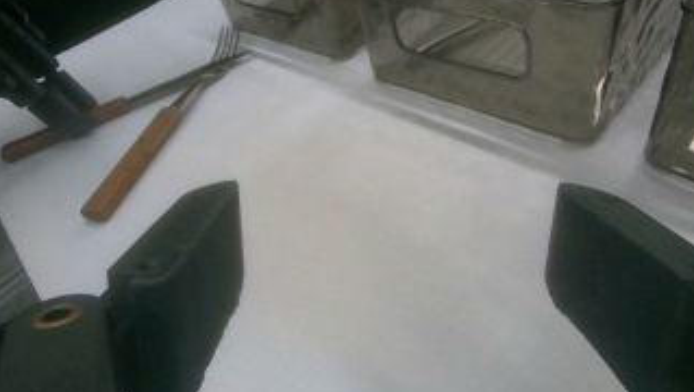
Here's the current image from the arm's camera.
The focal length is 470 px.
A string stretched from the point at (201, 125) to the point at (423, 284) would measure 20.6 centimetres.
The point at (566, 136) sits 23.7 centimetres from the camera.
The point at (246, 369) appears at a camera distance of 19.9 centimetres.
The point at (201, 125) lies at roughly 33.3 centimetres from the camera.
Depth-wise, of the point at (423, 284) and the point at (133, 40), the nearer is the point at (423, 284).
